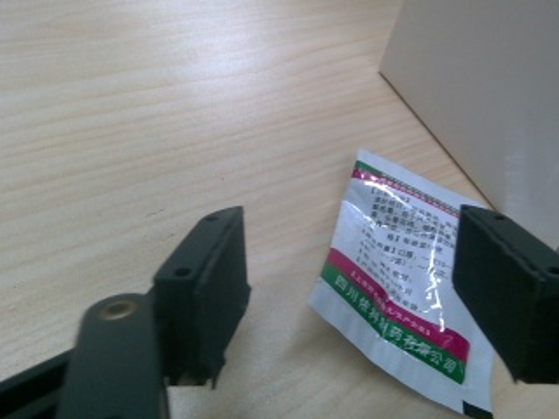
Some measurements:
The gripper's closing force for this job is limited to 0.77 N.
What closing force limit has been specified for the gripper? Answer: The specified closing force limit is 0.77 N.
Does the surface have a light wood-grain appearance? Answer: Yes, the surface has a light wood-grain appearance.
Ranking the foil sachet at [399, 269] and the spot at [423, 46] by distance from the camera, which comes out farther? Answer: spot at [423, 46]
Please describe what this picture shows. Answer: A white packet with green and magenta bands and printed text lies on a light wood-grain surface, with dark gripper fingers in the foreground and a plain pale object at the upper right.
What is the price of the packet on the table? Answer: The photo cannot show that.
